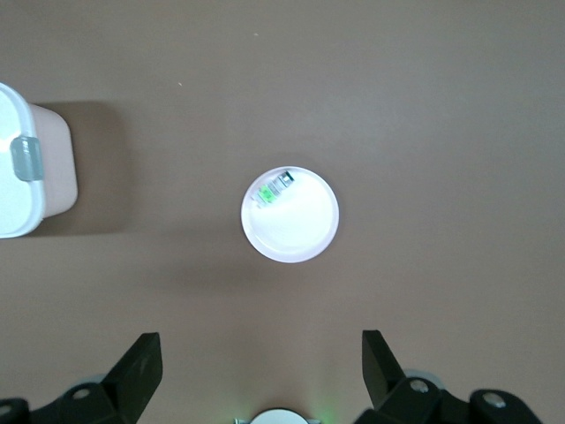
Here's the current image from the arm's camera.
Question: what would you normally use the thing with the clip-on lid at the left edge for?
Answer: storing things, like food

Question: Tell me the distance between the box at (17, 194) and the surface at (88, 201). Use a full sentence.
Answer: The vector from the box at (17, 194) to the surface at (88, 201) has a length of 15.9 centimetres.

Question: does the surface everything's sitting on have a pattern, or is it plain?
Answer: it's plain, with no real pattern apart from some shadows and soft reflections.

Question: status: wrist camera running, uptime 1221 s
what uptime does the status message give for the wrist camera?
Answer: 1221 s

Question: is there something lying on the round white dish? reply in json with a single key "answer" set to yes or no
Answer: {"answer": "yes"}

